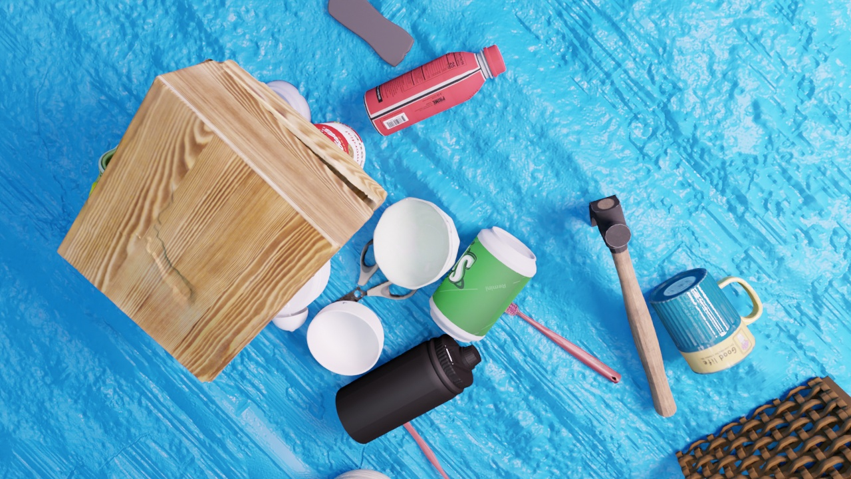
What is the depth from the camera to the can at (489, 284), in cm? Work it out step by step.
Edge pixels: (518, 239), (444, 332)
Real size across the view: about 15.4 cm
Size in the image = sqrt((518 - 444)^2 + (332 - 239)^2) = 119 px
Focal length: about 610 px
Depth = focal length * real size / size in the image = 610 * 15.4 / 119 = 78.9 cm
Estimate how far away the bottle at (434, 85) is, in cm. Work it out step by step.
Edge pixels: (368, 115), (502, 56)
Real size across the view: about 18.3 cm
Size in the image = sqrt((502 - 368)^2 + (115 - 56)^2) = 146 px
Depth = focal length * real size / size in the image = 610 * 18.3 / 146 = 76.5 cm
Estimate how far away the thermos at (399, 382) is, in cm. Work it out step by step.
Edge pixels: (341, 422), (477, 348)
Real size across the view: about 21.3 cm
Size in the image = sqrt((477 - 341)^2 + (422 - 348)^2) = 155 px
Depth = focal length * real size / size in the image = 610 * 21.3 / 155 = 83.8 cm
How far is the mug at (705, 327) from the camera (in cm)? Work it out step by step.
Edge pixels: (683, 271), (738, 362)
Real size across the view: about 13.1 cm
Size in the image = sqrt((738 - 683)^2 + (362 - 271)^2) = 106 px
Depth = focal length * real size / size in the image = 610 * 13.1 / 106 = 75.4 cm
